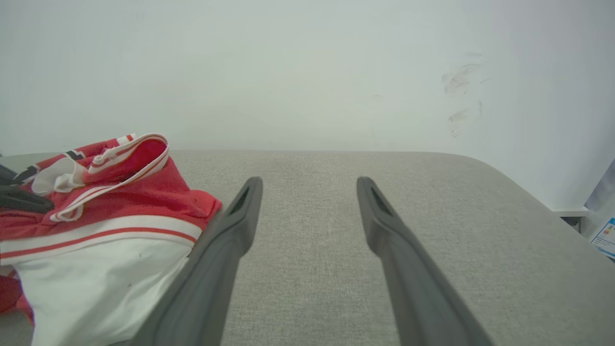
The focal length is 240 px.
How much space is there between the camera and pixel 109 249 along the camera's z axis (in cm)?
16.5

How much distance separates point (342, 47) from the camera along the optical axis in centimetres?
52.8

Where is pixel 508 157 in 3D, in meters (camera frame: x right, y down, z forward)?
(0.567, -0.037, 0.643)

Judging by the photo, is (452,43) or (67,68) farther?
(67,68)

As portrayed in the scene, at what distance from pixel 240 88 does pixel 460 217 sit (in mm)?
529

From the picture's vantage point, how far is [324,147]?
0.648 meters

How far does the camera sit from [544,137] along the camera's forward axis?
0.611m

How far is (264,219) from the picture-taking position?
27.2cm

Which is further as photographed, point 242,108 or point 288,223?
point 242,108

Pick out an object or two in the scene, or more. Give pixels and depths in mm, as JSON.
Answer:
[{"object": "pale wall", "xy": [307, 72], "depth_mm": 556}, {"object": "garment", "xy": [95, 211], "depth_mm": 171}]

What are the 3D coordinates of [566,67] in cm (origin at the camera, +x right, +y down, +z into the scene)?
(62.1, -24.6, 52.5)

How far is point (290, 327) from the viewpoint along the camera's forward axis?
17.8 centimetres

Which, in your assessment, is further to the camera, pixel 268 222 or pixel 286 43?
pixel 286 43

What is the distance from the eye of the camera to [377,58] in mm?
536

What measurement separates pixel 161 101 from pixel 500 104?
86.7 cm

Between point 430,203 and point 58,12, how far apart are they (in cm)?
87.8

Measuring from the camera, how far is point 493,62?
0.528 meters

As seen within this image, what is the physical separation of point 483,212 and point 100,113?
88.8 cm
